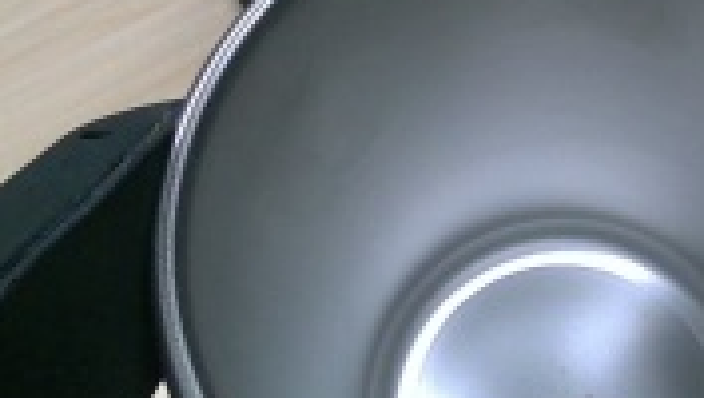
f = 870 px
depth of the steel cup at column 610, row 236: 118 mm
camera-to-spot at pixel column 618, row 304 distance: 116 mm
the spot at pixel column 682, row 189 compared to the spot at pixel column 165, row 173, nearer: the spot at pixel column 165, row 173
the spot at pixel column 686, row 272 range from camera: 113 mm
the spot at pixel column 678, row 356 distance from viewpoint: 110 mm
the spot at pixel column 153, row 304 depth value: 86 mm
